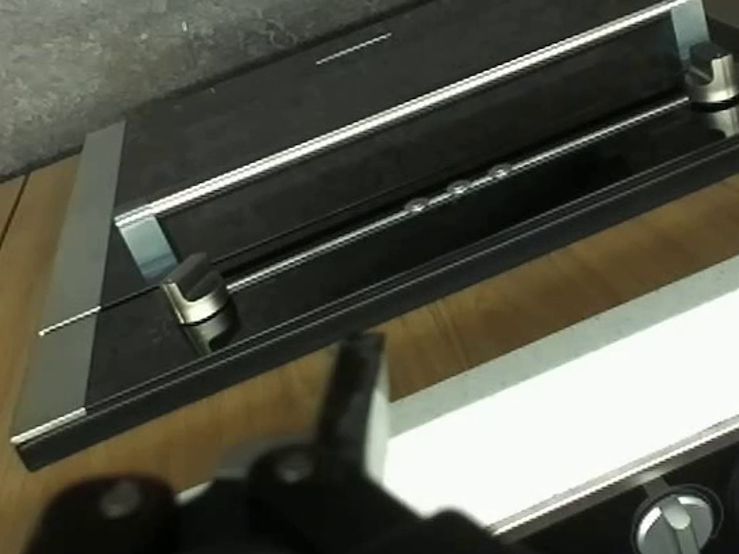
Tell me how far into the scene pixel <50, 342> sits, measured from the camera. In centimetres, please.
69.6 centimetres
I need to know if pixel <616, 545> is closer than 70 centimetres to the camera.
Yes
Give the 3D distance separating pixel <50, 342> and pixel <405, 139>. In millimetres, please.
286 millimetres
